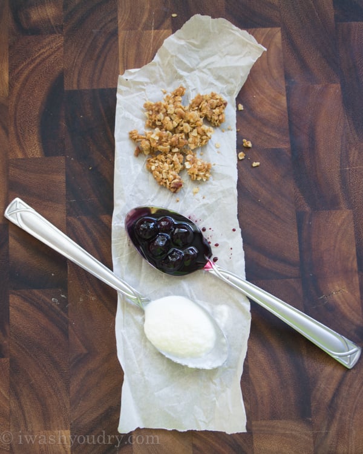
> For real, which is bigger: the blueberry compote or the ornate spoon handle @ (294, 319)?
ornate spoon handle
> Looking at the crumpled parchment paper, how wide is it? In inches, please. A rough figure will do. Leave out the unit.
4
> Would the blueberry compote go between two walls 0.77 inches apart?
Nope
